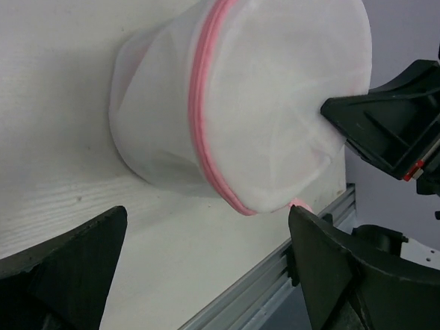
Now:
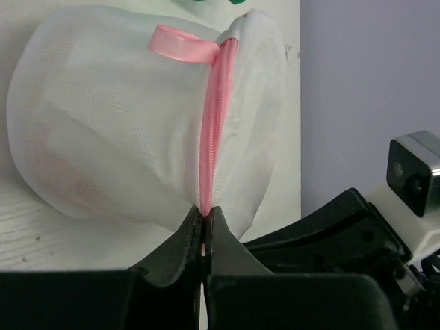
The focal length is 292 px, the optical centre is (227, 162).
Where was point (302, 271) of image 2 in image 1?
moved
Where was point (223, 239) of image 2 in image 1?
on the gripper
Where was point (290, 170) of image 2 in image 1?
hidden
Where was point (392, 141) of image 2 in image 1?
moved
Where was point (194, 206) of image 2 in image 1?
on the gripper
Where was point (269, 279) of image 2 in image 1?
on the gripper
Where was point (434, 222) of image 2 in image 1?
out of view
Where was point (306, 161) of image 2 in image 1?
hidden
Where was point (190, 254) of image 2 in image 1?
on the gripper
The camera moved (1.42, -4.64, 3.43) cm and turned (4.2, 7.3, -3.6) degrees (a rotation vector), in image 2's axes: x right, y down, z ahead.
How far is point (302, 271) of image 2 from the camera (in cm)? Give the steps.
In image 1: it moved, so can't triangulate
Depth ≈ 17.6 cm
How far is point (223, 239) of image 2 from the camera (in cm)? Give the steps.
In image 1: it moves with the camera, so can't triangulate
Depth ≈ 9.9 cm
